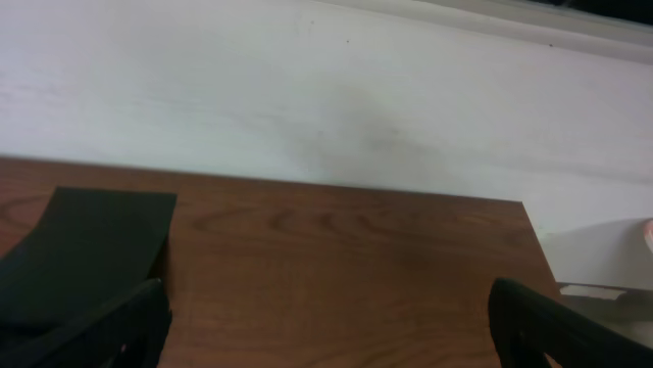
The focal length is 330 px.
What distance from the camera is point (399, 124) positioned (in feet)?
1.870

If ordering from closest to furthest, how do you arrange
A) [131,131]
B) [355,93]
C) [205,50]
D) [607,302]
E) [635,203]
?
1. [205,50]
2. [355,93]
3. [131,131]
4. [635,203]
5. [607,302]

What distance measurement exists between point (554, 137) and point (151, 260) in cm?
72.4

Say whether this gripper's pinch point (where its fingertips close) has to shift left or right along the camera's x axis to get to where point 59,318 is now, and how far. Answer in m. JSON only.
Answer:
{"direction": "left", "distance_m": 0.321}

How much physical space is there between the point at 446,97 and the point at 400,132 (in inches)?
3.76

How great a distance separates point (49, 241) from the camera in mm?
509

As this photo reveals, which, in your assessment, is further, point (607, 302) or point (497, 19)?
point (607, 302)

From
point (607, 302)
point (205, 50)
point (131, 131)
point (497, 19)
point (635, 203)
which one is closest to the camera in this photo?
point (497, 19)

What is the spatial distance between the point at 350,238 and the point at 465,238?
0.243 metres

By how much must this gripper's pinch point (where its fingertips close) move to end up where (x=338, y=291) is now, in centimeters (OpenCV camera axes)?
(2.5, 15.0, 46.7)

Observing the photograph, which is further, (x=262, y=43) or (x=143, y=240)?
(x=143, y=240)

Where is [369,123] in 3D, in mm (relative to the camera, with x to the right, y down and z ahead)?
(80, -102, 569)

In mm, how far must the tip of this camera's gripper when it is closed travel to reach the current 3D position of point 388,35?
431

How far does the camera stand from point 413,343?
0.534 meters

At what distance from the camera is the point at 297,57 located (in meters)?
0.470

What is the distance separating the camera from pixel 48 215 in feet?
1.790

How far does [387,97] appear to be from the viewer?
1.729 ft

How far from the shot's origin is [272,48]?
1.505 feet

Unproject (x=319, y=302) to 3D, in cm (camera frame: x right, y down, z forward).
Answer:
(-0.6, 19.7, 54.7)

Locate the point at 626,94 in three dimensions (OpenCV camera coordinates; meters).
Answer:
(0.489, -0.142, 0.529)

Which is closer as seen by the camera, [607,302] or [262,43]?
[262,43]

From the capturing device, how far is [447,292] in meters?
0.595

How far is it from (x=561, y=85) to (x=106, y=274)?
74.3 centimetres

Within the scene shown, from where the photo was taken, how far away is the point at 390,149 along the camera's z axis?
61.9 cm

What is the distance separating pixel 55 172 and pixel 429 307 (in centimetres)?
71.1

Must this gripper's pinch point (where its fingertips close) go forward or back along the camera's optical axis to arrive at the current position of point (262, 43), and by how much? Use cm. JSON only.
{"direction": "forward", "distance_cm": 35.8}

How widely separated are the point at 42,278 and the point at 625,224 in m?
1.231
